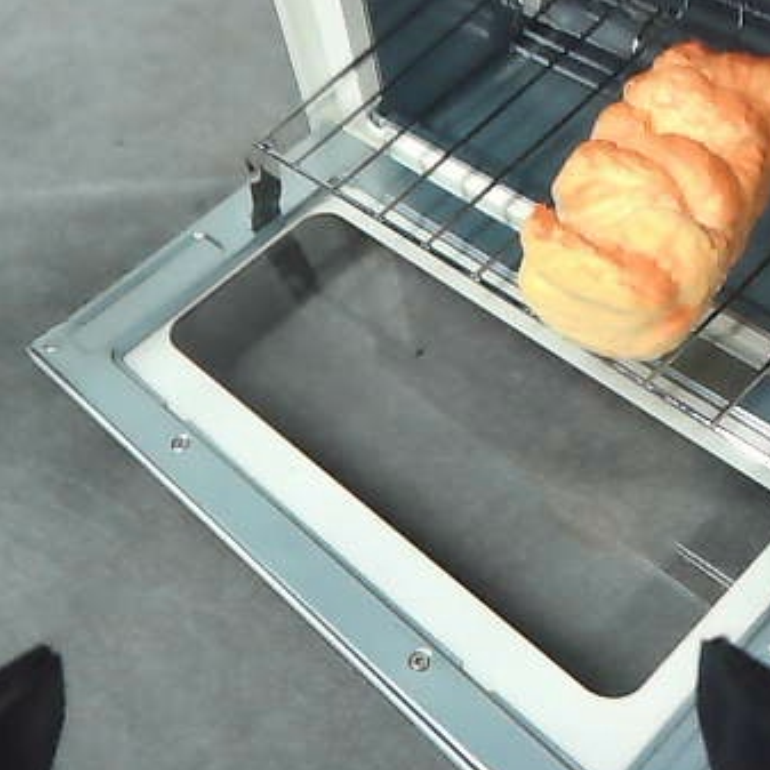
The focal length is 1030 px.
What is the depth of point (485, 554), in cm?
37.4
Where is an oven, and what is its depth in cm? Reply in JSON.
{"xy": [515, 522], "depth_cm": 37.9}
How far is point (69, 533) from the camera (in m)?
0.409
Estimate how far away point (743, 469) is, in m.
0.344
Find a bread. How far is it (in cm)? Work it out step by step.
Position in the image: (663, 193)
Opposite edges: (570, 336), (750, 55)
Size in the image = √((750 − 570)² + (336 − 55)²) = 334 px
Real size ≈ 10.2 cm
Depth = focal length × real size ÷ size in the image = 1030 × 10.2 ÷ 334 = 31.5 cm
